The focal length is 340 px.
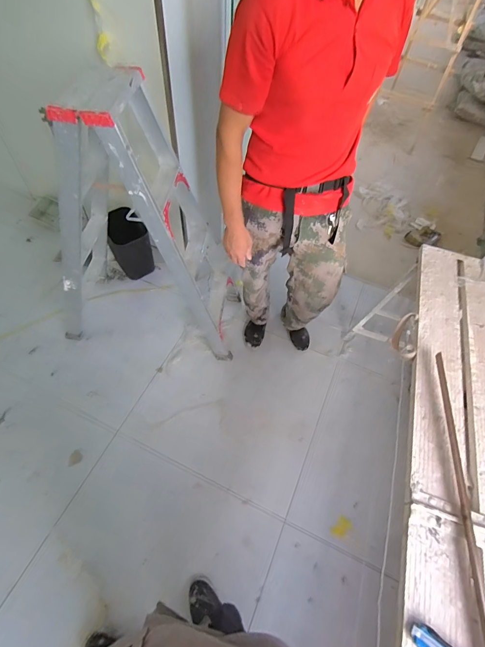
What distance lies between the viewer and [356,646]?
0.98m

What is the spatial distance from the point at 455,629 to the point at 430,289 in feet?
2.73

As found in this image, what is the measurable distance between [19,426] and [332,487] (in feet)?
4.47

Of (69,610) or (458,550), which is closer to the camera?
(458,550)

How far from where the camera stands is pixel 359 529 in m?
1.32

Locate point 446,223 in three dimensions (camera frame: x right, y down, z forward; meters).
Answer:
(1.410, -0.691, 2.345)

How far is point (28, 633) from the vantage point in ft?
3.68

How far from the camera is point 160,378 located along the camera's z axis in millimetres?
1617

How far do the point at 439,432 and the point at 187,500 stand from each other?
0.97 metres

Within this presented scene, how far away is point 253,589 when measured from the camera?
1.21 metres

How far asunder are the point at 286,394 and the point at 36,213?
189.5cm

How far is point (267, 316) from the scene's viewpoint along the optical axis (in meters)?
1.77

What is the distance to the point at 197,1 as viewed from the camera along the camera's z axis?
1.18 m

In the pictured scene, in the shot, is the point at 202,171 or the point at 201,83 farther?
the point at 202,171

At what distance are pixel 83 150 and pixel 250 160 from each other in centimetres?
54.8

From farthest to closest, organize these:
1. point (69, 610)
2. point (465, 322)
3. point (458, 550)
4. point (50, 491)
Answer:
point (50, 491) > point (69, 610) > point (465, 322) > point (458, 550)

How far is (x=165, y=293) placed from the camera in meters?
1.85

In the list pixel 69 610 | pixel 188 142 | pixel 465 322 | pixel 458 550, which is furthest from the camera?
pixel 188 142

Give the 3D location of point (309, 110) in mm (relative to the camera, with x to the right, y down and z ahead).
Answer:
(163, -517, 826)

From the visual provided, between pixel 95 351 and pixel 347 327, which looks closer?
pixel 95 351

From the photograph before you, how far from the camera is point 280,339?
1750mm

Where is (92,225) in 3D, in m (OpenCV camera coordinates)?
(-0.625, -0.407, 1.418)

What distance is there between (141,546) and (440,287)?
1390 millimetres
